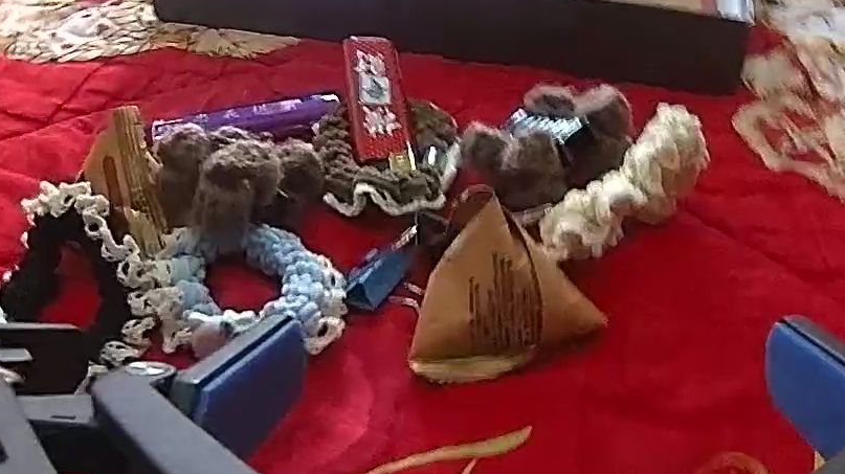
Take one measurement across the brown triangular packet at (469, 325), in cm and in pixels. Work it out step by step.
Real span ~ 5.0 cm
Edge pixels: (416, 375), (547, 253)
Apparent span = sqrt((547 - 416)**2 + (375 - 253)**2) = 179 px
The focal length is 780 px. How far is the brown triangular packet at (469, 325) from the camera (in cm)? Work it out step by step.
Depth = focal length * real span / apparent span = 780 * 5.0 / 179 = 21.8 cm
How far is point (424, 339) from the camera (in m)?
0.21
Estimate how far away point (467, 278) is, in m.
0.21
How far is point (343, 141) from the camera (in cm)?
29.3
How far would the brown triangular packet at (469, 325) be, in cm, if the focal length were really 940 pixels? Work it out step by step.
Depth = focal length * real span / apparent span = 940 * 5.0 / 179 = 26.3 cm
